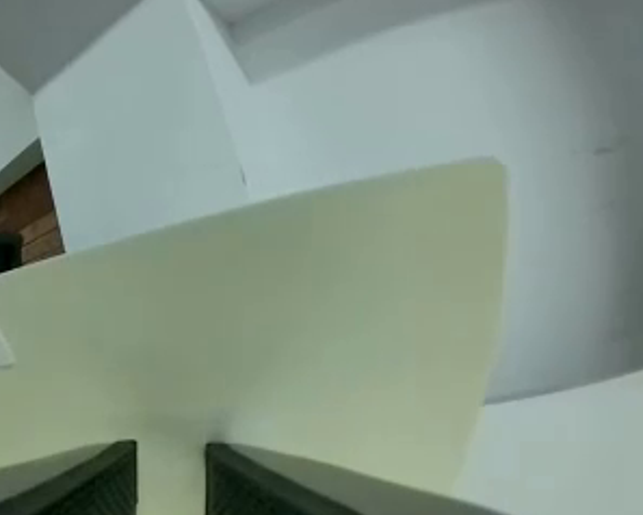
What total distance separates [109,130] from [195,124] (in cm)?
17.6

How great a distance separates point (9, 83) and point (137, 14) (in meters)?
0.531

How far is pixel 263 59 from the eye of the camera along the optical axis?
22.92 inches

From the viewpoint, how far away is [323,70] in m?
0.575

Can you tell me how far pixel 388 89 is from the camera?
0.567 meters

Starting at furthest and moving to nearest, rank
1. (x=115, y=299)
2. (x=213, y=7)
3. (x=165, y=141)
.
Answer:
(x=213, y=7), (x=165, y=141), (x=115, y=299)

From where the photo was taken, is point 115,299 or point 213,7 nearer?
point 115,299

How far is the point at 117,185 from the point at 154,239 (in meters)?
0.483

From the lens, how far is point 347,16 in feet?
1.831

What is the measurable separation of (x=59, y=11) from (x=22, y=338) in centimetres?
64.3

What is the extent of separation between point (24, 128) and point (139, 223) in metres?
0.510

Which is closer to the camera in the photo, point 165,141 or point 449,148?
point 165,141

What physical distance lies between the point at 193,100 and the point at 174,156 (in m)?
0.089

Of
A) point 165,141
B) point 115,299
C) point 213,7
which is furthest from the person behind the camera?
point 213,7

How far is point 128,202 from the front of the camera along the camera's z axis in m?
0.462

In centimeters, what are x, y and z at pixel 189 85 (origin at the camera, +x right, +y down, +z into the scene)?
(-17.3, -25.9, 42.4)

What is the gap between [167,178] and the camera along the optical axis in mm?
447

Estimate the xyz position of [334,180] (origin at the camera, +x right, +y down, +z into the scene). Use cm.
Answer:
(2.6, -13.3, 59.3)

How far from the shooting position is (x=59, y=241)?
720mm

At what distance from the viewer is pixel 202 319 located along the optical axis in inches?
3.75

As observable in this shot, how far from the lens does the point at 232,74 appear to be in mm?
505

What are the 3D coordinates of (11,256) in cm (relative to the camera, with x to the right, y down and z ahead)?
(-50.6, -0.8, 37.7)

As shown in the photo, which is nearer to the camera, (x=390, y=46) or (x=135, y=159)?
(x=135, y=159)
